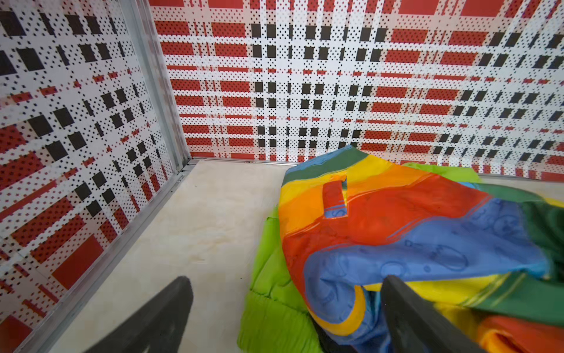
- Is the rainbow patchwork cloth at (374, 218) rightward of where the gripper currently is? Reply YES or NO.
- YES
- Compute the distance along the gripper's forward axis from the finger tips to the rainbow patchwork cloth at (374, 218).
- 8.6cm forward.
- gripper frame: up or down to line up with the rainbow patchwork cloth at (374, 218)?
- Down.
